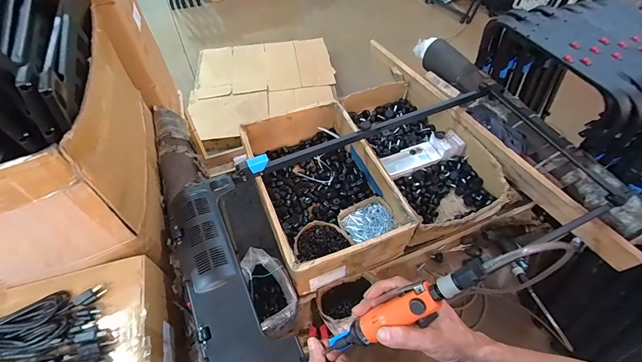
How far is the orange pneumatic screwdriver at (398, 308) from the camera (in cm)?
43.7
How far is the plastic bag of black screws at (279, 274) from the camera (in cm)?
80.7
